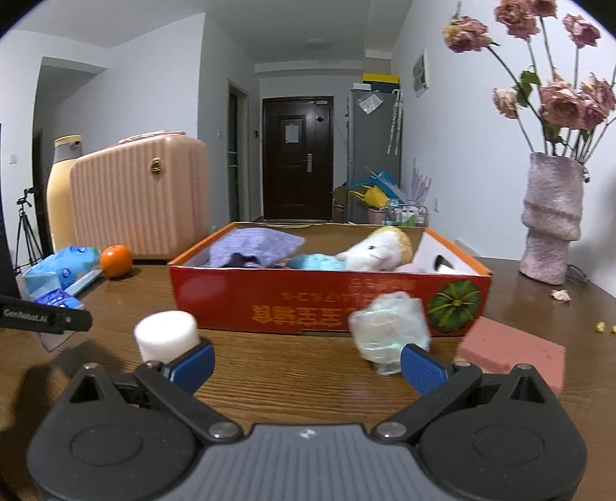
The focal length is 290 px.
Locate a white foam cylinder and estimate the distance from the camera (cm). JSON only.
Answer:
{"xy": [166, 337], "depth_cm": 21.9}

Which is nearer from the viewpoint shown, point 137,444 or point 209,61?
point 137,444

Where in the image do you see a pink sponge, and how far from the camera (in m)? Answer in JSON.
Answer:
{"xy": [512, 351], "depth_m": 0.190}

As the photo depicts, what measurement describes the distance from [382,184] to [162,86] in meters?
2.41

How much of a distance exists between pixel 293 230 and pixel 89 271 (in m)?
0.36

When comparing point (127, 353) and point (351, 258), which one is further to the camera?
point (351, 258)

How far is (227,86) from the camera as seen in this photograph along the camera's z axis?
9.291 ft

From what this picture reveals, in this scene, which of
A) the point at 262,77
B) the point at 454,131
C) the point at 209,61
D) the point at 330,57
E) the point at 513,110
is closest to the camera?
the point at 513,110

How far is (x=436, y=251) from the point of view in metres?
0.40

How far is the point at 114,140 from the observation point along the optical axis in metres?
2.36

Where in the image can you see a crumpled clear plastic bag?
(389,328)

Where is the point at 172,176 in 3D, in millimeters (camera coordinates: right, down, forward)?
(-230, -172, 424)

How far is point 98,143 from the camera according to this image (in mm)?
2369

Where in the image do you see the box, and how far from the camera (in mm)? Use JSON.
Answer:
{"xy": [308, 305], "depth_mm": 267}

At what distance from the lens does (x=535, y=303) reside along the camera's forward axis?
0.34m

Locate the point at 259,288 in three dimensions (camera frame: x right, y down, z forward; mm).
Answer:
(-46, 10, 264)

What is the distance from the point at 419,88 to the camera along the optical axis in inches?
70.16

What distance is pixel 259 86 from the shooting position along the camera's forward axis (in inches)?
157.33

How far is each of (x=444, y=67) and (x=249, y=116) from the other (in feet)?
10.65

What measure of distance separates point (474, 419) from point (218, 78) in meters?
3.54

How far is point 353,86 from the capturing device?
8.119 feet
